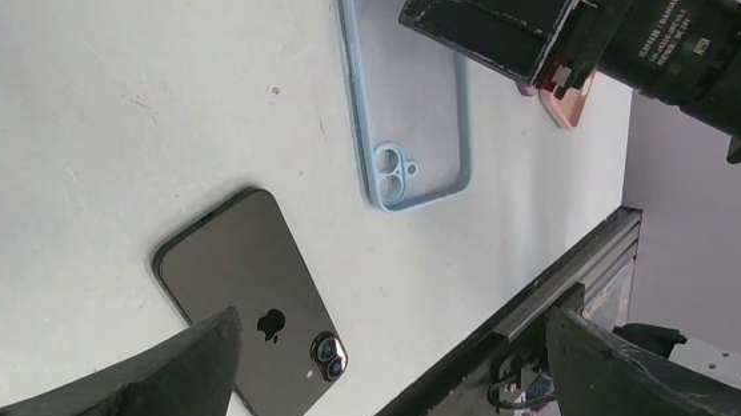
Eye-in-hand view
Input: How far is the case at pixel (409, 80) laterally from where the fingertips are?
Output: right by 1.0 centimetres
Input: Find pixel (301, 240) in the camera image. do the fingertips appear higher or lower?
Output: lower
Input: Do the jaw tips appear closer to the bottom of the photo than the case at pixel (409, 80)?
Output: yes
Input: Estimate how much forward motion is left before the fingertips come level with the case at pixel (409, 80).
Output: 22.2 centimetres
